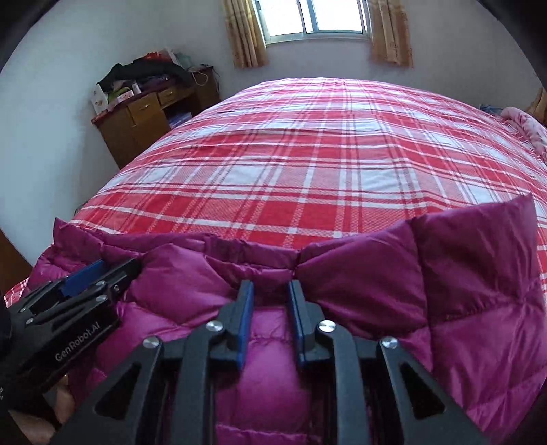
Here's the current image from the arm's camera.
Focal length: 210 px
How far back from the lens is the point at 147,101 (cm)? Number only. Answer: 109.0
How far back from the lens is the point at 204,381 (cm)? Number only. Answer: 5.0
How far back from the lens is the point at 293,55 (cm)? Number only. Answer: 130.0
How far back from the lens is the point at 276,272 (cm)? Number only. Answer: 12.6
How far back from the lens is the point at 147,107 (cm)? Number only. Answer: 111.2
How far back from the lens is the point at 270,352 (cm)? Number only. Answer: 8.7
